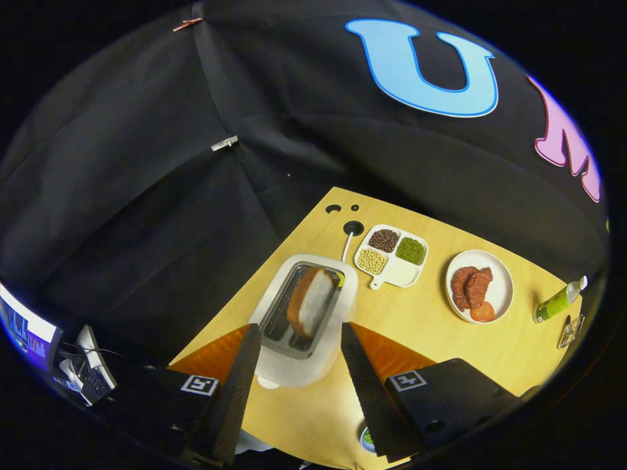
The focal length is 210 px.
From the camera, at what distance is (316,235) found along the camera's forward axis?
1.898 ft

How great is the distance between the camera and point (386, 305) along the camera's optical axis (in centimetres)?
40.9

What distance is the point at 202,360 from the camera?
3.30 inches

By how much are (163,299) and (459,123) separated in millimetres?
1157

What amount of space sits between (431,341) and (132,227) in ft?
2.882

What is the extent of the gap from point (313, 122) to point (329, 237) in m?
0.401

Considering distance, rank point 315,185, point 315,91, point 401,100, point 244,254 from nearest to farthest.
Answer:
point 401,100
point 315,91
point 315,185
point 244,254

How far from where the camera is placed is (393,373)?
76 millimetres

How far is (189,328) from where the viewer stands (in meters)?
0.804

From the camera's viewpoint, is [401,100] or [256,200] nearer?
[401,100]

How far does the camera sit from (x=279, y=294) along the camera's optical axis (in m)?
0.288

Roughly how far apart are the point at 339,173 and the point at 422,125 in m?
0.352

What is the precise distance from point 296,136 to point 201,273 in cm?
70.7

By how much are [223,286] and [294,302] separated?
2.590 feet

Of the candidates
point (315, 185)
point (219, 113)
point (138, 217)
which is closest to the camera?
point (138, 217)

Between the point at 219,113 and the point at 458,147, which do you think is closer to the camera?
the point at 458,147

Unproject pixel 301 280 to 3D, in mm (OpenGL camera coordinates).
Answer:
(-14, -62, -250)

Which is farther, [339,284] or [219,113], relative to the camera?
[219,113]

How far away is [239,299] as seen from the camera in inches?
18.60

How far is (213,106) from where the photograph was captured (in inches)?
21.75

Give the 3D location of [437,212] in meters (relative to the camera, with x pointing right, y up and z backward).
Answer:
(0.378, 0.081, -0.570)

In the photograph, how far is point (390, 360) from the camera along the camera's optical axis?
3.50 inches

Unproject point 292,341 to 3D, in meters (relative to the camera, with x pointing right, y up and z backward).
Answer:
(-0.025, -0.154, -0.238)
